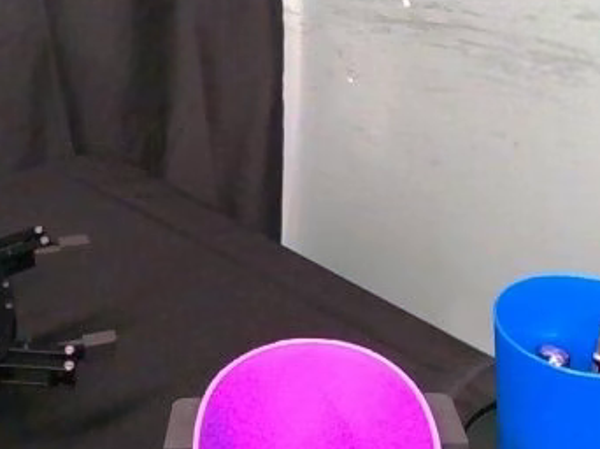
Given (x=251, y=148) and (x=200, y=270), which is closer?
(x=200, y=270)

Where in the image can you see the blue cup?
[579, 365]

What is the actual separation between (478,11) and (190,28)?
14.43 inches

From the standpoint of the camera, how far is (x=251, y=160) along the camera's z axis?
99.6 cm

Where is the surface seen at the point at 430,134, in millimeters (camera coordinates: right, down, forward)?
(162, -113, 869)

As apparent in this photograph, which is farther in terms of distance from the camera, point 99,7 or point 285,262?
point 99,7

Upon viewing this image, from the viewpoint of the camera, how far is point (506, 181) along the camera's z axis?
81.4 centimetres

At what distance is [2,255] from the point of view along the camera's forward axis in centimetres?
41.3

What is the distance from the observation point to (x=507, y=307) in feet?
0.940

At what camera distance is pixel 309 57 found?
970 mm

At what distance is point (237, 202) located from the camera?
1026 mm

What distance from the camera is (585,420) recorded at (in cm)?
25.2

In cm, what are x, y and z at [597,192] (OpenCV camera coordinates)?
(31.1, -3.5, 74.0)

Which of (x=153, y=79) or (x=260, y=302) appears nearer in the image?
(x=260, y=302)

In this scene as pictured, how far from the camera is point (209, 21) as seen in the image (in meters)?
0.900

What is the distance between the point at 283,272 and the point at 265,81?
0.396 m

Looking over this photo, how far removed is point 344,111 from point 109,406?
59.0 cm

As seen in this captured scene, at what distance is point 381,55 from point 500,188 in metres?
0.225
